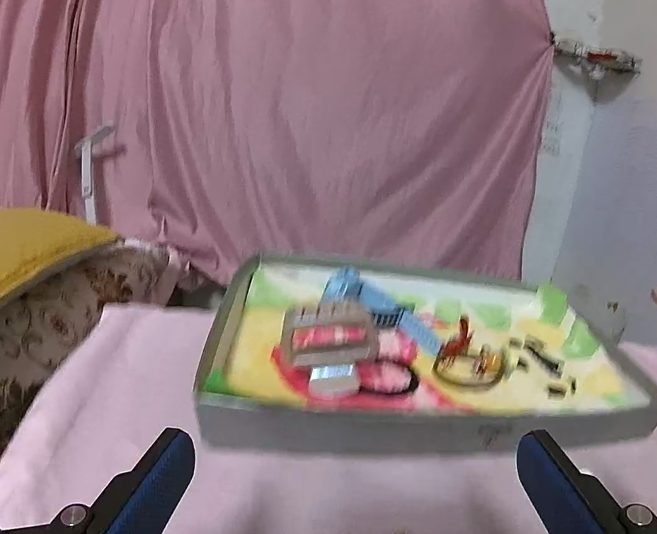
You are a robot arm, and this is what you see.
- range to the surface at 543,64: 107.3 cm.
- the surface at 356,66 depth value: 108.8 cm.
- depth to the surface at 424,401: 24.3 cm.
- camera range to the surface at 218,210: 123.4 cm.
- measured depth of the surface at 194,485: 16.5 cm.
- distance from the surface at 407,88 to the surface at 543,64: 51.5 cm.
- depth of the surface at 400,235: 127.9 cm.
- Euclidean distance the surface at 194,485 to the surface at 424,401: 15.6 cm.
